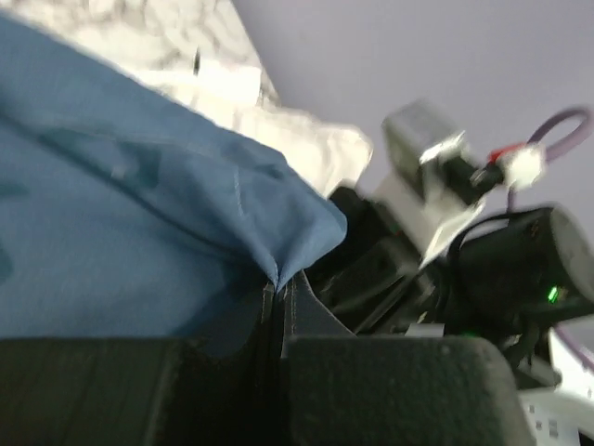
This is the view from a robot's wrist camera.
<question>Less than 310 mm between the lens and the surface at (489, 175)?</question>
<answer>Yes.</answer>
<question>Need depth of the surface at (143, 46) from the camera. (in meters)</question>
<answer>Around 0.487 m.</answer>
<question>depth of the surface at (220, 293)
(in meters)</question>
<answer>Around 0.150 m.</answer>
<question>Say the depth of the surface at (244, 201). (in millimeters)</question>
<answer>Around 162 mm.</answer>
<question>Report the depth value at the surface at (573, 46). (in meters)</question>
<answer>Around 0.470 m.</answer>
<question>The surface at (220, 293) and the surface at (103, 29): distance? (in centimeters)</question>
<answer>Around 46.1 cm.</answer>
